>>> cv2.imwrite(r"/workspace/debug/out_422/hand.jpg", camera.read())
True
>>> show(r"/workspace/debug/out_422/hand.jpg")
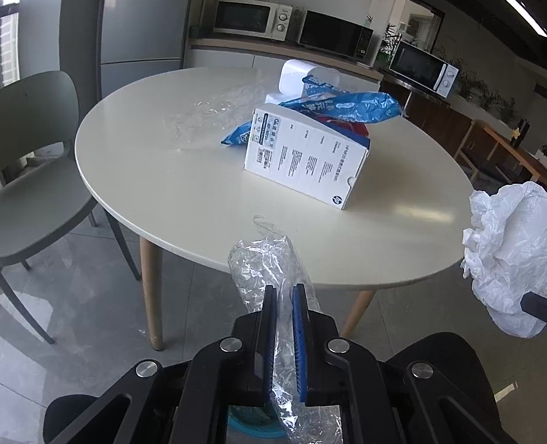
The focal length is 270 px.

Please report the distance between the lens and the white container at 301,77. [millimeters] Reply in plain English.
302 millimetres from the camera.
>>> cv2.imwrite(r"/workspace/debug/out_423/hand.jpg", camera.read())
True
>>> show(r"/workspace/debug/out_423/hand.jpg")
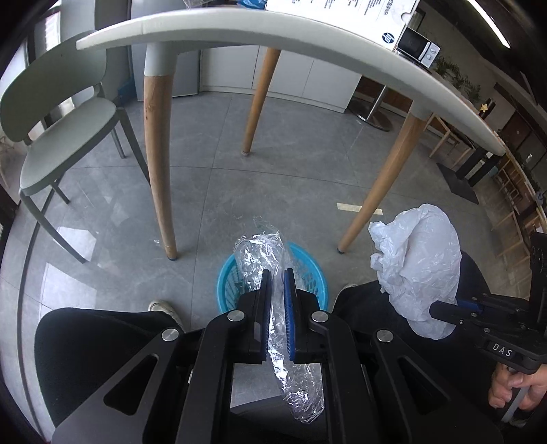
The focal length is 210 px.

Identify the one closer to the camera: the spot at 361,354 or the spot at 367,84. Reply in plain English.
It's the spot at 361,354.
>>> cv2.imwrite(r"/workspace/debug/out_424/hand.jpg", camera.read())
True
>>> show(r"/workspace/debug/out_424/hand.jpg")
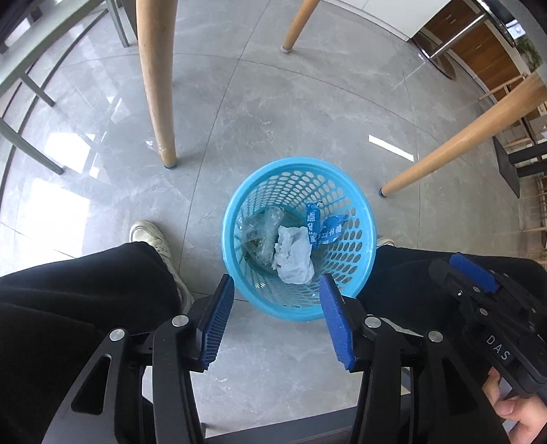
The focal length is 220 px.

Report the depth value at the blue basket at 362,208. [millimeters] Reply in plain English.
Approximately 382 millimetres.
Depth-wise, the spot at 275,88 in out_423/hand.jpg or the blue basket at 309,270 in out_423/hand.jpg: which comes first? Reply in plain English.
The blue basket at 309,270 in out_423/hand.jpg is nearer the lens.
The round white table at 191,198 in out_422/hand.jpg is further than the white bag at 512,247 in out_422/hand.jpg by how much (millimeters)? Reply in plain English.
That's about 95 millimetres.
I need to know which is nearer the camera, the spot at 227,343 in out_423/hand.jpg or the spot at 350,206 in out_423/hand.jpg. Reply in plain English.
That's the spot at 227,343 in out_423/hand.jpg.
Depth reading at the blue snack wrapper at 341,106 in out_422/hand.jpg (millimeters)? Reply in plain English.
It's about 264 millimetres away.
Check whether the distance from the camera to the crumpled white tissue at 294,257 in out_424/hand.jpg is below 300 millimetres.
No
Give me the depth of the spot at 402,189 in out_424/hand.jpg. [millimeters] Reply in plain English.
Estimated at 714 millimetres.
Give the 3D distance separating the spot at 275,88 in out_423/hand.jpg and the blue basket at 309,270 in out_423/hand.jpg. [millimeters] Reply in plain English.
roughly 1433 millimetres
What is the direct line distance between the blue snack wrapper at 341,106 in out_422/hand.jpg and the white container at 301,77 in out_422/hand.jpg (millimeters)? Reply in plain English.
approx 78 millimetres
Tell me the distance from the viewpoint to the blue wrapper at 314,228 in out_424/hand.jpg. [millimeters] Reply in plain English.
It's roughly 459 millimetres from the lens.
